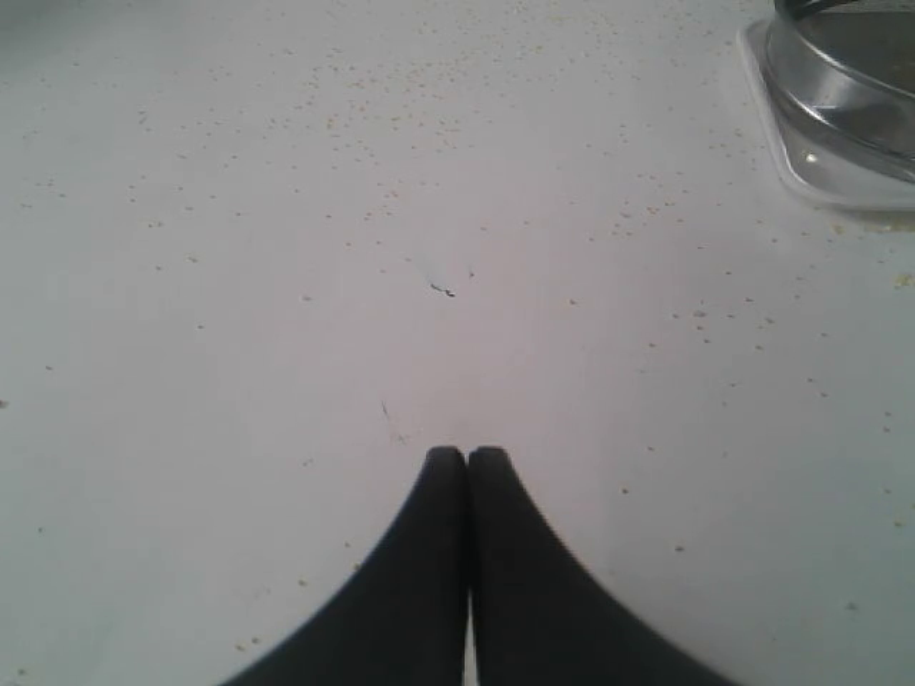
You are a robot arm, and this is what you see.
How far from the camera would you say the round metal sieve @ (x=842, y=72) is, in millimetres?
336 mm.
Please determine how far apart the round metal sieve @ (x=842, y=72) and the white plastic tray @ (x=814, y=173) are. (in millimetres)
49 mm.
